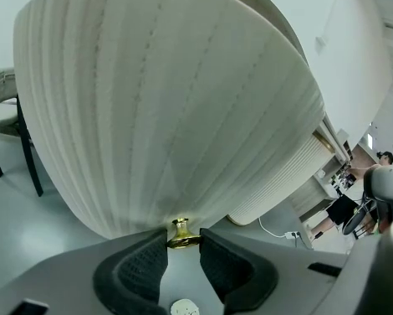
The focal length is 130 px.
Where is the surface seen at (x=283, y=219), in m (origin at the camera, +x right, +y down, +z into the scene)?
(0.924, 0.617, 1.106)

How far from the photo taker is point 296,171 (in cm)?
55.8

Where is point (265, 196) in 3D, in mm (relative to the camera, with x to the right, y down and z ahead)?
(401, 217, 670)

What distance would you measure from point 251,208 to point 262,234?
370 millimetres

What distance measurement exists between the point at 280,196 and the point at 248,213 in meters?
0.223

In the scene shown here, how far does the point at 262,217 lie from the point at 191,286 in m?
0.833

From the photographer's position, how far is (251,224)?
886 millimetres

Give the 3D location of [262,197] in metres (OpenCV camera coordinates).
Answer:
(0.390, 0.224, 0.678)

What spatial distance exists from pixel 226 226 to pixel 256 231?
0.290 meters

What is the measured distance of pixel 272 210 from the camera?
111.9 cm

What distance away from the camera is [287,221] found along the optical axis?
1099 millimetres

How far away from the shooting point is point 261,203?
0.694 m

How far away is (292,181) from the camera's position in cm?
58.6

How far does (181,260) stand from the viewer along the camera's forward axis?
1.604 feet

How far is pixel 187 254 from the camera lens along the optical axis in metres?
0.523

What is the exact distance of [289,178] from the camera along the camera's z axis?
58.4 cm
